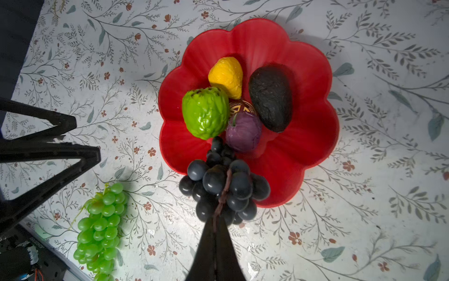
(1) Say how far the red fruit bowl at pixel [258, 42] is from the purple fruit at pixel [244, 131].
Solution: The 3D distance between the red fruit bowl at pixel [258, 42] and the purple fruit at pixel [244, 131] comes to 13.0 cm.
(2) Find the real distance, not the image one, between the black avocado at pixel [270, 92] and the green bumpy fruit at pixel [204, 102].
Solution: Measured in 3D, the distance from the black avocado at pixel [270, 92] to the green bumpy fruit at pixel [204, 102] is 8.8 cm.
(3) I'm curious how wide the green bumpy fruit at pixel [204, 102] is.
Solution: Width-wise, the green bumpy fruit at pixel [204, 102] comes in at 6.7 cm.
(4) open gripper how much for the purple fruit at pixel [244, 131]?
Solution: Edge to edge, the purple fruit at pixel [244, 131] spans 4.7 cm.
